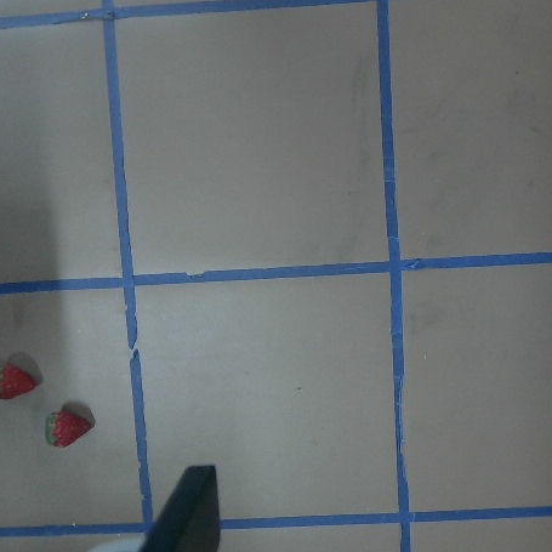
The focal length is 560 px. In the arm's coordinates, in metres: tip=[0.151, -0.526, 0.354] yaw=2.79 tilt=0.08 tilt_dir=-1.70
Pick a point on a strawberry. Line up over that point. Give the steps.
Strawberry: pixel (64, 428)
Spot straight below the gripper: (367, 326)
Gap right in the picture ≈ -0.275 m
Gap up in the picture ≈ -0.087 m
Picture right, in the arm's axes = (cos(yaw), sin(yaw)) = (cos(2.79), sin(2.79)) = (-0.939, 0.344)
Picture up, in the arm's axes = (-sin(yaw), cos(yaw)) = (-0.344, -0.939)
Move = gap right × picture right + gap up × picture up = -0.275 × (-0.939, 0.344) + (-0.087) × (-0.344, -0.939) = (0.288, -0.013) m
New position = tip + move = (0.151, -0.526) + (0.288, -0.013) = (0.439, -0.539) m
Length of the move = √(0.288² + (-0.013)²) = 0.288 m
Already lined up (within 0.02 m)? 0.288 ≥ 0.02, so no
